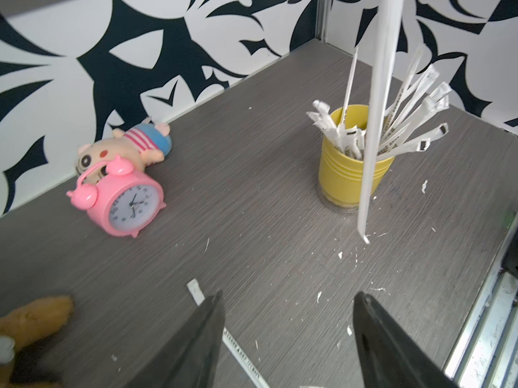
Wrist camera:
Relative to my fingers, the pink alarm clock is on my left.
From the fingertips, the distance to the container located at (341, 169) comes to twenty-six centimetres.
